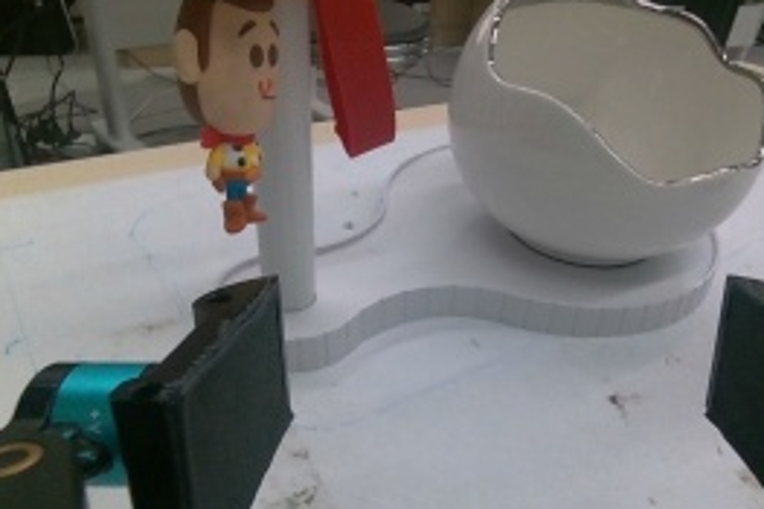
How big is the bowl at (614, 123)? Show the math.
Actual span ≈ 12.3 cm
Edge pixels: (464, 44), (735, 203)
Span in pixels = √((735 − 464)² + (203 − 44)²) = 314 px
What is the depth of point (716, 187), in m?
0.232
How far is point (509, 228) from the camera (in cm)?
26.8
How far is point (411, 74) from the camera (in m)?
2.432
